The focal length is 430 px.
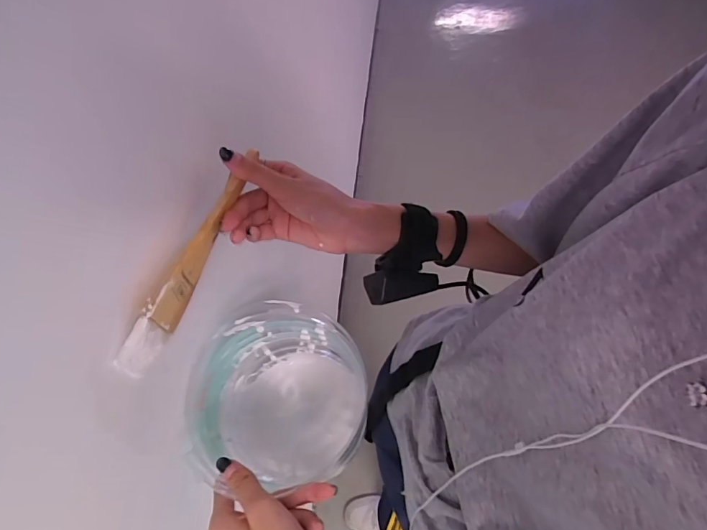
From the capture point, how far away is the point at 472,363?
37.9 centimetres

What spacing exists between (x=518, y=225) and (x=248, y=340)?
0.931ft

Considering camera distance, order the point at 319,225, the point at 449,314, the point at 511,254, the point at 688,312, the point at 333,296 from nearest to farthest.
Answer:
1. the point at 688,312
2. the point at 319,225
3. the point at 511,254
4. the point at 449,314
5. the point at 333,296

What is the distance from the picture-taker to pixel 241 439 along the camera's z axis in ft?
1.72

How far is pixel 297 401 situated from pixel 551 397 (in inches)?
13.41

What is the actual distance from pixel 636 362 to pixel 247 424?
0.44 m

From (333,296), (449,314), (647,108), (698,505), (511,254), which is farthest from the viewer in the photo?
(333,296)

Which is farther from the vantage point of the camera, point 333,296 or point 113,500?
point 113,500

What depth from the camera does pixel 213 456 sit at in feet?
1.34

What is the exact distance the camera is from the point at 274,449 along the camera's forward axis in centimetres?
52.6

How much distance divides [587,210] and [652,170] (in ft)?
0.22

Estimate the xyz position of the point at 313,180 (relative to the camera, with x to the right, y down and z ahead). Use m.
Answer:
(-0.034, -0.073, 0.371)

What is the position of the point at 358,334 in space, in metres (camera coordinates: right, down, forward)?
(0.009, 0.120, 0.740)

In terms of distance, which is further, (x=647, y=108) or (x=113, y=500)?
(x=113, y=500)

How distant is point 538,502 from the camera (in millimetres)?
284

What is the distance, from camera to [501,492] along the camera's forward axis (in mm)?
329

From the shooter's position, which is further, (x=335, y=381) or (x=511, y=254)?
(x=335, y=381)

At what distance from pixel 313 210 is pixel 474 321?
18.1 centimetres

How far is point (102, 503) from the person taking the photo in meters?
1.25

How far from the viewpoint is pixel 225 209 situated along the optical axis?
0.35 metres

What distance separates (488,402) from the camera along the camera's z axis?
0.36 m

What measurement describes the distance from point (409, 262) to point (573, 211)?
5.66 inches

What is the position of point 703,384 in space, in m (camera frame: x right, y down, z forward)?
(0.161, 0.055, 0.198)
